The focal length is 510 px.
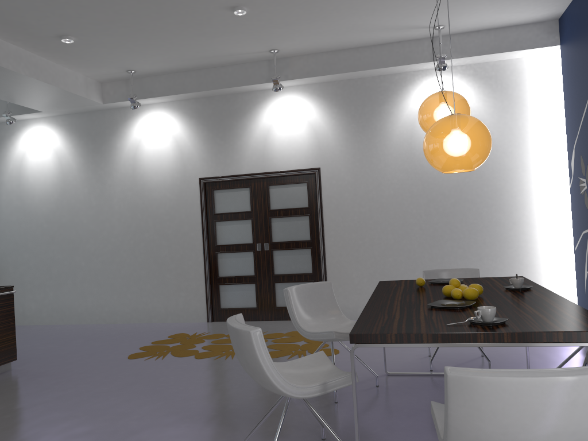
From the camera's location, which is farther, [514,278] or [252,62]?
[252,62]

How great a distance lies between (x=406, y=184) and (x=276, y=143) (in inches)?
72.8

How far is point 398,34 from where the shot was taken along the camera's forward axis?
6089 mm

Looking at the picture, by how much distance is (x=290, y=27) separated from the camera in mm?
5665

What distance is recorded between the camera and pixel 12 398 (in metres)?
4.23

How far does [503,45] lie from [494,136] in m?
1.09

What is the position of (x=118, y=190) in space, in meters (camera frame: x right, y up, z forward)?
(-2.62, 0.44, 7.58)

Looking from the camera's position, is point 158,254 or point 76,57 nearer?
point 76,57

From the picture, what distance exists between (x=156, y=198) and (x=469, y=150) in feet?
18.5

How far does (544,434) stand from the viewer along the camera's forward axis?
1.52 m

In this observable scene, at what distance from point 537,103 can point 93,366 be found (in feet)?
19.3

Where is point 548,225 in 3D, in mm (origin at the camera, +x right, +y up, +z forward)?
(3112, -60, 6222)

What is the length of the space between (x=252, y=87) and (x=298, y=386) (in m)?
5.14

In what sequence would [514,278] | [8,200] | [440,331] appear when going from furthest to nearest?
[8,200], [514,278], [440,331]

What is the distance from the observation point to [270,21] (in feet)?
18.0

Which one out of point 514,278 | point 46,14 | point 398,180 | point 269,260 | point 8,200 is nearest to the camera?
point 514,278

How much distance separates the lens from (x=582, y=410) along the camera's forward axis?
1506mm

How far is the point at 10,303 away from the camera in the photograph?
5168mm

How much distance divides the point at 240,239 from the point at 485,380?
5.80 metres

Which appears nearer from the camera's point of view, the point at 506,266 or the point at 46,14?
the point at 46,14

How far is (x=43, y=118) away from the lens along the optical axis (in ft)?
25.8

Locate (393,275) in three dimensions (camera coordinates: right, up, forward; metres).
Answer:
(1.30, -0.72, 6.65)

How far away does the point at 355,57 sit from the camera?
6.46m
